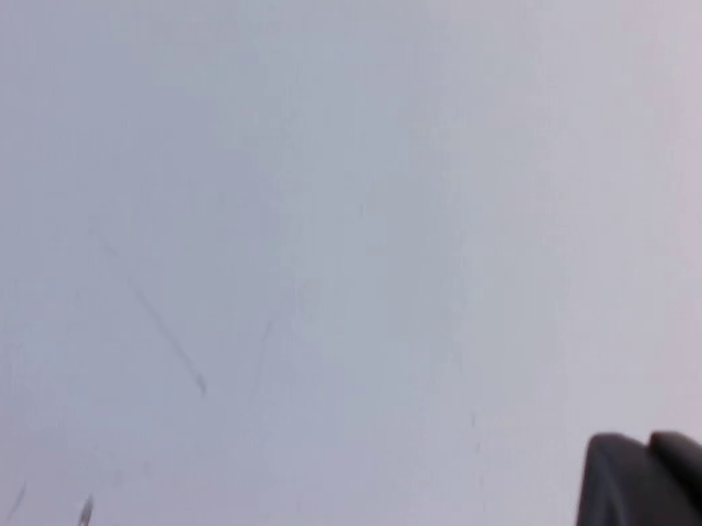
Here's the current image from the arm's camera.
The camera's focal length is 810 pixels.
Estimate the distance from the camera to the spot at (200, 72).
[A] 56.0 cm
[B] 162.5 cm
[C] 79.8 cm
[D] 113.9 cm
[A] 56.0 cm
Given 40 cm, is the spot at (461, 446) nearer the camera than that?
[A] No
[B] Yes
[A] No
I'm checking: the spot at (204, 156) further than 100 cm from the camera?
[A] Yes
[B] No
[B] No
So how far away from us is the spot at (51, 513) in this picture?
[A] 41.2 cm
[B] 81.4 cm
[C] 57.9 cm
[C] 57.9 cm
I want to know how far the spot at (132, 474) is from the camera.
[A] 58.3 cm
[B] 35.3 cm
[A] 58.3 cm
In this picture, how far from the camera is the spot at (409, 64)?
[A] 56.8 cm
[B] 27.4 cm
[A] 56.8 cm
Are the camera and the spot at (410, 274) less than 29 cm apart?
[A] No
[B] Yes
[A] No
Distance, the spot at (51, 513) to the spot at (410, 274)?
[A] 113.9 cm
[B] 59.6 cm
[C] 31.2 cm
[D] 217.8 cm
[C] 31.2 cm
